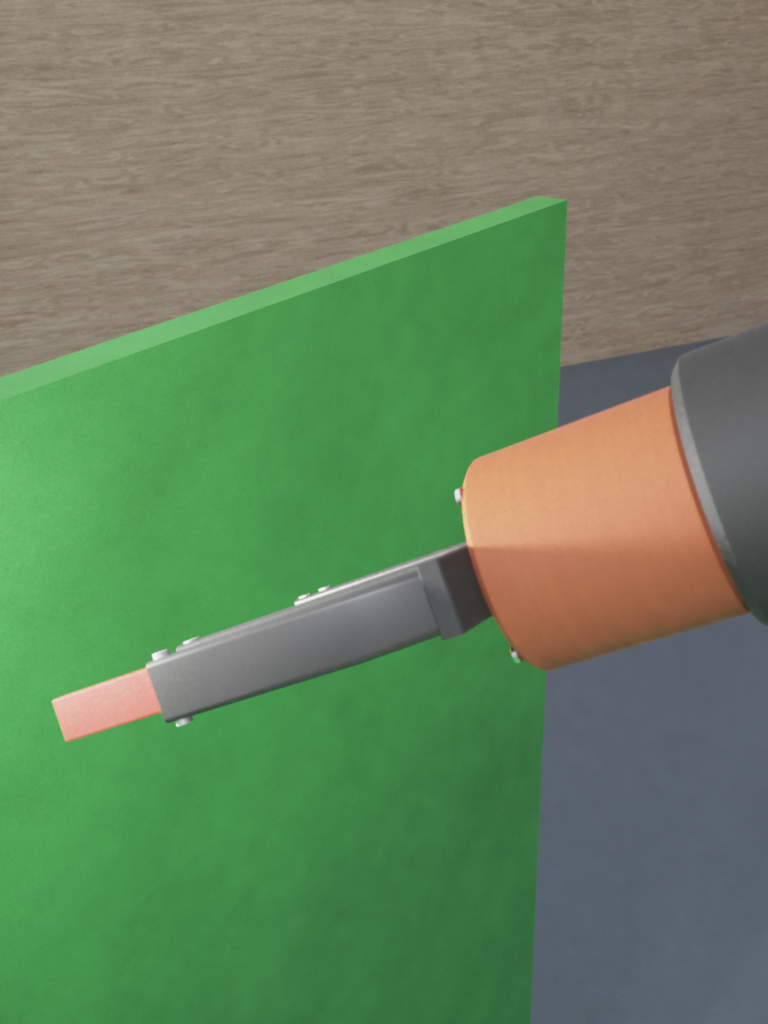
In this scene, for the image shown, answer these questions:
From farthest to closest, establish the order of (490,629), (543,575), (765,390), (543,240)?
(490,629) → (543,240) → (543,575) → (765,390)

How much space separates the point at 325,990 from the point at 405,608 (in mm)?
486

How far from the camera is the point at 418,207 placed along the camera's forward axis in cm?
343.9

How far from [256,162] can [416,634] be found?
3088mm

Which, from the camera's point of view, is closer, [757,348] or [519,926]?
[757,348]

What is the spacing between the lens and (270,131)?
3.171 meters

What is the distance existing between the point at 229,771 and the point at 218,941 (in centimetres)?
9.5

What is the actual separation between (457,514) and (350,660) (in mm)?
400

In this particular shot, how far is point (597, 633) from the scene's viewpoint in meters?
0.291

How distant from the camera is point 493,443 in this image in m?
0.687

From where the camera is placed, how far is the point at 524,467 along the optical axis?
0.294 m

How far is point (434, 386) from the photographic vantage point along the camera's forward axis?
621 mm

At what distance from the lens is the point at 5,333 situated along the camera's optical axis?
10.134 feet

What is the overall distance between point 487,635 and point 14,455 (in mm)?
392

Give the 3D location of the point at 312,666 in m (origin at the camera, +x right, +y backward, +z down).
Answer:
(-0.017, -0.282, 0.037)

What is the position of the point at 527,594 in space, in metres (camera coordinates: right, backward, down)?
(0.035, -0.287, 0.020)

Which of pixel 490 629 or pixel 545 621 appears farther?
pixel 490 629

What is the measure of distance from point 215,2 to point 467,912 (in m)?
2.710

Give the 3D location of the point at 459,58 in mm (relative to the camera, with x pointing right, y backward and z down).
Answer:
(211, -3313, -1268)

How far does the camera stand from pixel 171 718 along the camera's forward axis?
30.1cm

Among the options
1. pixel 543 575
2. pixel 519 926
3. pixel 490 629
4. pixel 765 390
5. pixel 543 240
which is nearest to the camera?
pixel 765 390

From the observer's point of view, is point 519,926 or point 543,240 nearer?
point 543,240

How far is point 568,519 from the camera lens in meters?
0.282
